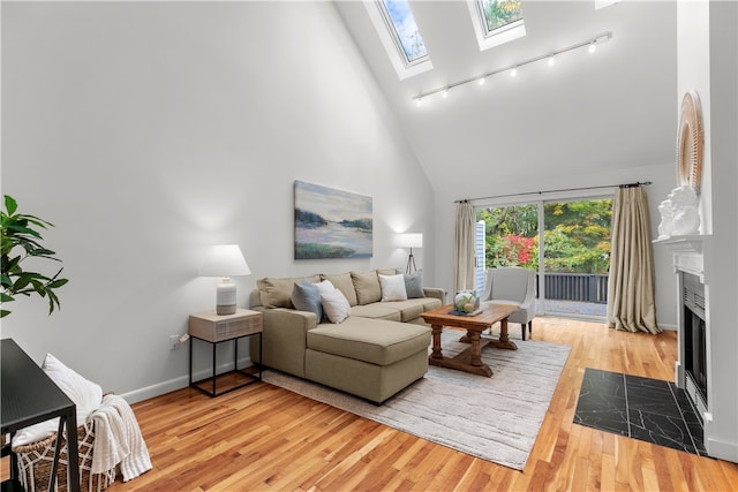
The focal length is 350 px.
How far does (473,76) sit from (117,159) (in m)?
4.17

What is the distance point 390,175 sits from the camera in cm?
548

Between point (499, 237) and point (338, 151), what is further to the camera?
point (499, 237)

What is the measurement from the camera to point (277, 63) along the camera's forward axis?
12.1 ft

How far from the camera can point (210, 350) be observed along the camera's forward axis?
310 cm

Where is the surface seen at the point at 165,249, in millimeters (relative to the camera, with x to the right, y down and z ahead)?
(-1612, 27, 2783)

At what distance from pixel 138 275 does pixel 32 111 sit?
120cm

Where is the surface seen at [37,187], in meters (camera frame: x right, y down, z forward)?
(-2.05, -0.36, 2.17)

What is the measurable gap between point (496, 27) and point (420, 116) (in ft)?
5.11

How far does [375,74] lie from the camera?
202 inches

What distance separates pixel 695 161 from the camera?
225 cm

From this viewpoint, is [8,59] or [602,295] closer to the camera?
[8,59]

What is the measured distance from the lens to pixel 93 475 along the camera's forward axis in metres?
1.62

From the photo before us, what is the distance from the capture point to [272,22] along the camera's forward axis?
3.65 meters

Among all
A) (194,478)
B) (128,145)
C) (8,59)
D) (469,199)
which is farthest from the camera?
(469,199)

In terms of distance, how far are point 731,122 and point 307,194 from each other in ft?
11.1

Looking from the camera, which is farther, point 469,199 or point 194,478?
point 469,199

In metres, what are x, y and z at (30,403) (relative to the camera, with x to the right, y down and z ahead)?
(-0.87, 0.40, 0.90)

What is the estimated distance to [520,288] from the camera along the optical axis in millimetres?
4570

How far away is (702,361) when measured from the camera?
2352 millimetres

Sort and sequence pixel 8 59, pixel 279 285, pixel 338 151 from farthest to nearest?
pixel 338 151
pixel 279 285
pixel 8 59

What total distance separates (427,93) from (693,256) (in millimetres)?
3854

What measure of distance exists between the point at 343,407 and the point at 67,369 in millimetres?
1660
